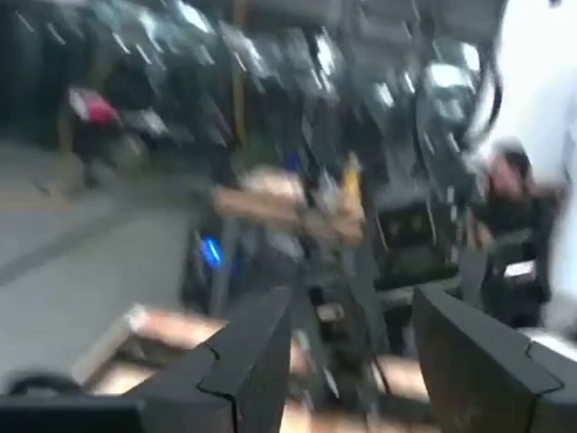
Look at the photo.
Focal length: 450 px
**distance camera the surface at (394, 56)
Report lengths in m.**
About 4.589 meters from the camera.

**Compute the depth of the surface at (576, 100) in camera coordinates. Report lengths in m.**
Approximately 4.218 meters.

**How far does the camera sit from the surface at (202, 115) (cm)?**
It's roughly 471.5 centimeters from the lens.

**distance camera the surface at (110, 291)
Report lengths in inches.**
Estimated at 106.2 inches.

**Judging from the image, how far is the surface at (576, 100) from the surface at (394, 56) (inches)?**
Approximately 73.2 inches.

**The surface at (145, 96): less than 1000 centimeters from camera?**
Yep

